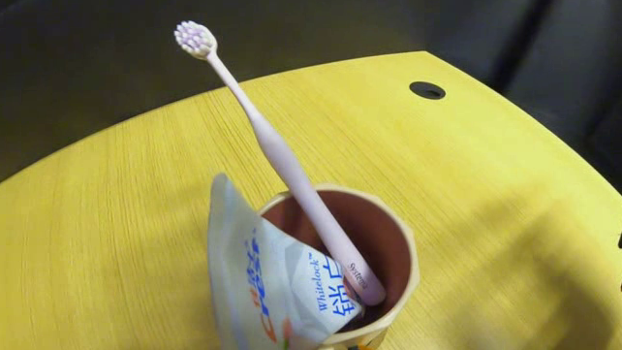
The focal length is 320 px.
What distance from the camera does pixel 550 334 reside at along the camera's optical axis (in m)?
0.170

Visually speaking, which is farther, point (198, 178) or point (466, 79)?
point (466, 79)

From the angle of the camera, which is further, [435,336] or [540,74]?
[540,74]

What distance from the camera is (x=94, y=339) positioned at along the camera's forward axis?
16.4 cm

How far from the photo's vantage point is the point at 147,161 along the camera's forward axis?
305 mm

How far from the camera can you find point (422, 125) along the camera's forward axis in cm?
35.9

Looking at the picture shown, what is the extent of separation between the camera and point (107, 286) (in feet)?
0.651

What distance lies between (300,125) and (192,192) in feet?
0.482

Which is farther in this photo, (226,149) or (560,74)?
(560,74)

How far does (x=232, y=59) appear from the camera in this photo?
0.356m

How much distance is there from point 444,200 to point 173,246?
0.246m

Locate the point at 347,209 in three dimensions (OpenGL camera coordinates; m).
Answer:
(0.017, -0.018, -0.144)

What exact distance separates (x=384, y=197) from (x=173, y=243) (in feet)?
0.617

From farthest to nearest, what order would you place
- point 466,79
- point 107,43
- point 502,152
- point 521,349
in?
point 466,79, point 502,152, point 107,43, point 521,349

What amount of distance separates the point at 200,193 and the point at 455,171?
0.258m

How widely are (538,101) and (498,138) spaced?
39.6 cm

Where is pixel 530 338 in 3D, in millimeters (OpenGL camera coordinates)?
(178, -144, -170)

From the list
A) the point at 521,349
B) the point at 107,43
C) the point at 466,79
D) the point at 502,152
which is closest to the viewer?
the point at 521,349

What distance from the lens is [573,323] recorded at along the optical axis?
0.172m

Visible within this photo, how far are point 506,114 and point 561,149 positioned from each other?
0.106 metres

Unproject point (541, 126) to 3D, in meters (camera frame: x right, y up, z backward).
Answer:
(0.360, 0.102, -0.391)

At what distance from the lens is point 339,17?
370 millimetres

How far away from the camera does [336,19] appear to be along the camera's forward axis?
371 millimetres
